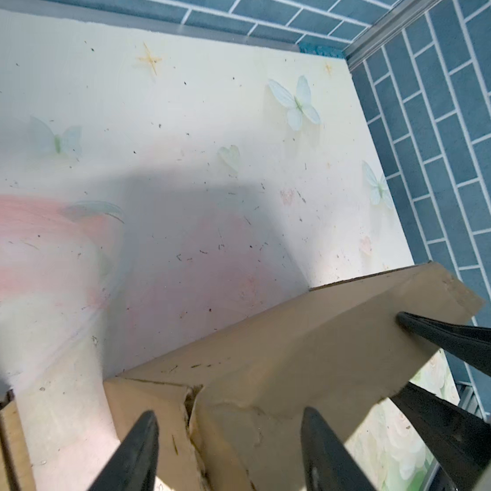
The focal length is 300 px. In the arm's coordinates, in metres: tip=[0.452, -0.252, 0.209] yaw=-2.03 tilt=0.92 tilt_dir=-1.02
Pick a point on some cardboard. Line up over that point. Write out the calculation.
Cardboard: pixel (325, 352)
Where the gripper would land: (89, 372)
Gap right in the image ≈ 0.089 m
Gap up in the image ≈ 0.017 m
Image right, in the arm's axes = (cos(yaw), sin(yaw)) = (cos(-2.03), sin(-2.03)) = (-0.443, -0.896)
Image up, in the arm's axes = (-sin(yaw), cos(yaw)) = (0.896, -0.443)
Move = gap right × image right + gap up × image up = 0.089 × (-0.443, -0.896) + 0.017 × (0.896, -0.443) = (-0.024, -0.087) m
Target = tip + move = (0.452, -0.252) + (-0.024, -0.087) = (0.428, -0.339) m
Distance to move = √((-0.024)² + (-0.087)²) = 0.090 m
Lined up before moving (within 0.02 m)? 0.090 ≥ 0.02, so no
